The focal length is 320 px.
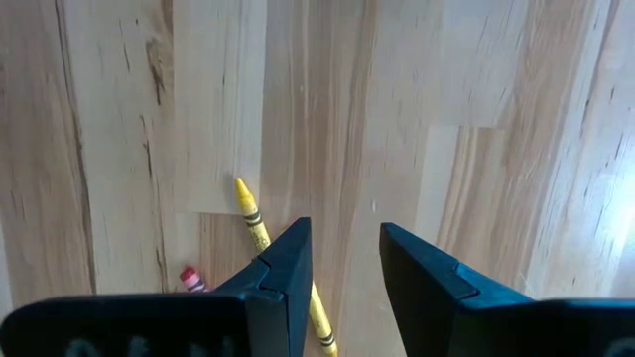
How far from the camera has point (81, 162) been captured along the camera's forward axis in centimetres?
16.1

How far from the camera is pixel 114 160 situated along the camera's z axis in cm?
16.2

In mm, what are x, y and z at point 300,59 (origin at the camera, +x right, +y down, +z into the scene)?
(-11, -59, 159)

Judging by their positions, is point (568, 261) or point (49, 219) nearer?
point (49, 219)

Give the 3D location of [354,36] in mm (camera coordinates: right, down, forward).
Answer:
(16, -71, 159)

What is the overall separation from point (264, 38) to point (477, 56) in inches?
4.30

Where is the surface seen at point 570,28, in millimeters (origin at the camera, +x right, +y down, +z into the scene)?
(129, -79, 166)

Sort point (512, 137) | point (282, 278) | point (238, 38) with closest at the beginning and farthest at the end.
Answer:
point (282, 278) < point (238, 38) < point (512, 137)

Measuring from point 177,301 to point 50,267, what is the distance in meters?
0.191

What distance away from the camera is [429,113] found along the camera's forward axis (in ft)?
0.558

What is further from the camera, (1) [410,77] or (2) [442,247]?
(2) [442,247]

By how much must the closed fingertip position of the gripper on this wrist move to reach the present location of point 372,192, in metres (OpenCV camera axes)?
(0.017, -0.011, 0.068)

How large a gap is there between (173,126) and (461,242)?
17.1cm

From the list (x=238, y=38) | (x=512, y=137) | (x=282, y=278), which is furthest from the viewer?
(x=512, y=137)

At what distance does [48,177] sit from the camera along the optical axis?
161 mm

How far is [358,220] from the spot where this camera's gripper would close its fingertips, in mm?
71

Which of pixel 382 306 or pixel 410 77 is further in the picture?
pixel 382 306

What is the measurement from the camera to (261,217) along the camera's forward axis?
174 mm

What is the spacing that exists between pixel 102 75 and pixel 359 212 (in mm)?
146

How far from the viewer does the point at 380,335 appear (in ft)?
0.643

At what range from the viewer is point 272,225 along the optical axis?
6.93 inches

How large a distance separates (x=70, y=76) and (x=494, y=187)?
227 mm

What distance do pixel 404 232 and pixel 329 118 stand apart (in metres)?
0.088

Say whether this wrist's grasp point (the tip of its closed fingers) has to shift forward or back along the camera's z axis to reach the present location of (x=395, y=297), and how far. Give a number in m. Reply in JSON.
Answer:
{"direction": "back", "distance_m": 0.020}

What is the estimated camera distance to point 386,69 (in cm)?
16.4

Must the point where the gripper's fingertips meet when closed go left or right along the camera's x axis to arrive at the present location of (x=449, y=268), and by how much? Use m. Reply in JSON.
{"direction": "right", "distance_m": 0.018}

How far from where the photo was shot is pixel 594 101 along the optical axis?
0.576ft
